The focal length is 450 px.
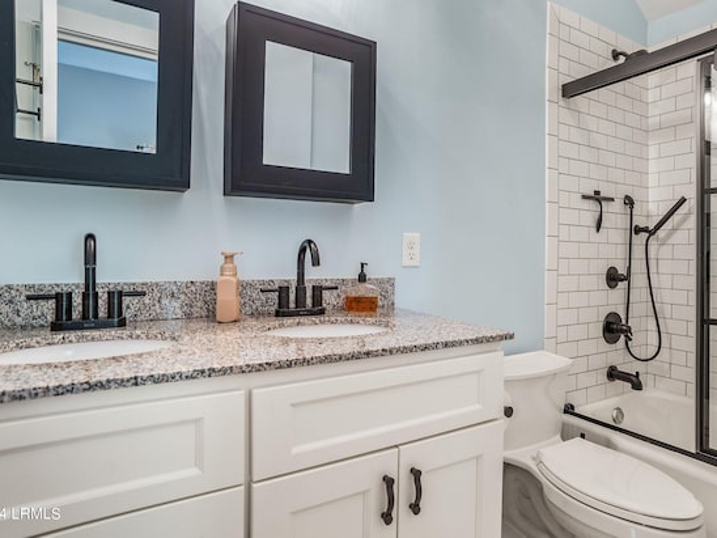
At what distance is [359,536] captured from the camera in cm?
99

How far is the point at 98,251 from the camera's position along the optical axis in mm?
1262

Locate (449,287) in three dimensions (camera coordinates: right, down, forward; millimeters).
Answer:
(374, 75, 1831)

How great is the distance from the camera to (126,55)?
1252 mm

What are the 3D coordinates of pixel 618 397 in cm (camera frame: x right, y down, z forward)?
(141, 70, 238)

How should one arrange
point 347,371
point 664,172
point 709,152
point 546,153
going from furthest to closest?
point 664,172, point 546,153, point 709,152, point 347,371

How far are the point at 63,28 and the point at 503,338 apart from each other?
1.39m

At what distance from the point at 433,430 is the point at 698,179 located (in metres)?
1.60

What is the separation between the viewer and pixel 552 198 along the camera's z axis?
214 cm

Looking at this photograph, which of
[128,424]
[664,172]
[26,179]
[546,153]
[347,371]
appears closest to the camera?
[128,424]

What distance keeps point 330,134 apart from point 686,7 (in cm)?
230

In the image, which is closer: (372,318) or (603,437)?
(372,318)

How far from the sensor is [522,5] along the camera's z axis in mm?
2027

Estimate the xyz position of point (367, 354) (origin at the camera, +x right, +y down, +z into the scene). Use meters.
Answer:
(0.02, 0.19, 0.98)

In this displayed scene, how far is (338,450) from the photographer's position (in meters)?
0.95

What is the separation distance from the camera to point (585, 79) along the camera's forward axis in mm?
2073

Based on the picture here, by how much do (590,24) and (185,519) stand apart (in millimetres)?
2721

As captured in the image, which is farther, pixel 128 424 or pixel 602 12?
pixel 602 12

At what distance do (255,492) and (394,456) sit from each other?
31 centimetres

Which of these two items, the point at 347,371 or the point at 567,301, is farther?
the point at 567,301

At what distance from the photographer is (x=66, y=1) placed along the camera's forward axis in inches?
47.3

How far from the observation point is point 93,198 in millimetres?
1256

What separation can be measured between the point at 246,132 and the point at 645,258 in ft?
7.60
